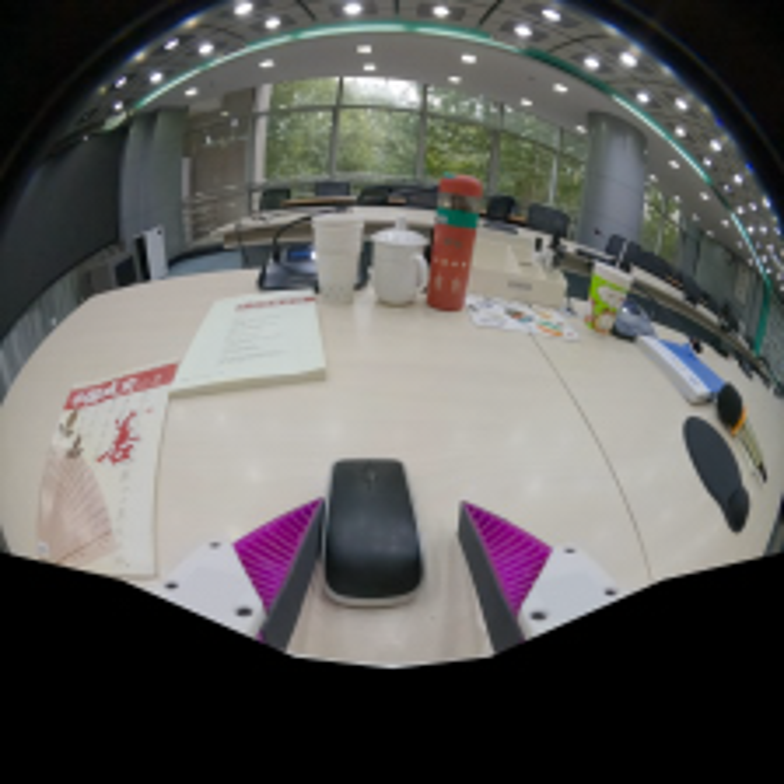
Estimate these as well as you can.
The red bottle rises 20.7 centimeters from the tabletop.
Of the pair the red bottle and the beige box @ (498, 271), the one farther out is the beige box.
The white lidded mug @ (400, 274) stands 11.4 centimeters high.
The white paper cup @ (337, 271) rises 8.2 centimeters from the tabletop.
